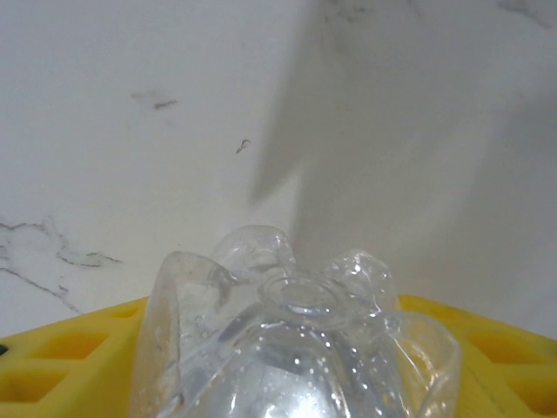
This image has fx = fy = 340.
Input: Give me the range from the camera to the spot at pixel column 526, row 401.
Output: ~59 mm
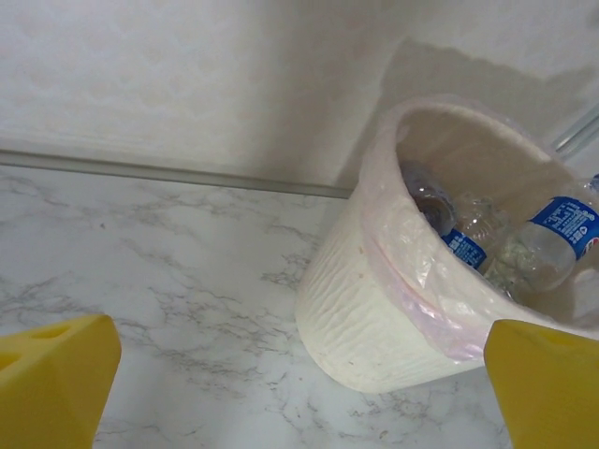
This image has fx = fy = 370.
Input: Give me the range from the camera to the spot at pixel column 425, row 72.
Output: ~533 mm
